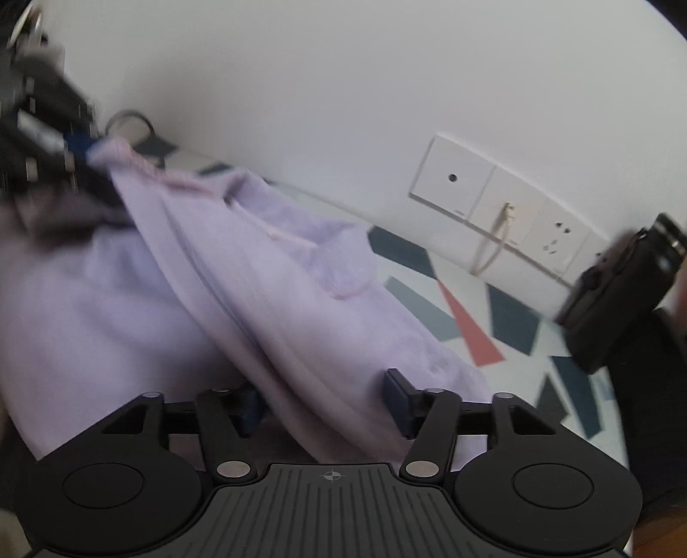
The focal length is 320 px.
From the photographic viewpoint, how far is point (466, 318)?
354 millimetres

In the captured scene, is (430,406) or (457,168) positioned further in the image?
(457,168)

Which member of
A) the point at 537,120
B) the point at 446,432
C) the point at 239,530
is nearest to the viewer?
the point at 239,530

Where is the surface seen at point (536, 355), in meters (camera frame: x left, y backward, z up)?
(-0.265, -0.340, -0.071)

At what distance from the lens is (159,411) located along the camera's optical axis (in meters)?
0.08

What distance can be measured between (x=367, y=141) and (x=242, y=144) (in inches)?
7.92

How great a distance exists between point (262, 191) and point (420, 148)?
212mm

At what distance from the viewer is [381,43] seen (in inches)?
12.32

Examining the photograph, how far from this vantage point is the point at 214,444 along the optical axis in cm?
6.5

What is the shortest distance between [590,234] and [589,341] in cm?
15.2

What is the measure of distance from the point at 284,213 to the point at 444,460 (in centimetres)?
35.0

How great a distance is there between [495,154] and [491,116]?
5.1cm

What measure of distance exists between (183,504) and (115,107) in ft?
2.49

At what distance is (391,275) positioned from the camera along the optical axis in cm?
37.0

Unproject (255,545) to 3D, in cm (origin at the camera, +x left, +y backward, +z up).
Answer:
(1.1, -3.8, -3.8)

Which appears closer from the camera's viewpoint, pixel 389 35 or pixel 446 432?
pixel 446 432

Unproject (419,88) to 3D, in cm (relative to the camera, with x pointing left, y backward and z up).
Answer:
(-11.7, -33.3, 26.6)

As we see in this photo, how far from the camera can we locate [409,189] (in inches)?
16.34

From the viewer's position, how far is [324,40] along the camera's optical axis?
1.084 ft

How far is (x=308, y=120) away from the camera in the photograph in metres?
0.41

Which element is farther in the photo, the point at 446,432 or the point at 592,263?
the point at 592,263

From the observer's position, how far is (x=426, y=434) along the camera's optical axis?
72mm

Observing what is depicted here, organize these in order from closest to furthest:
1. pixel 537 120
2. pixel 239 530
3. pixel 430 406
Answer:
pixel 239 530, pixel 430 406, pixel 537 120
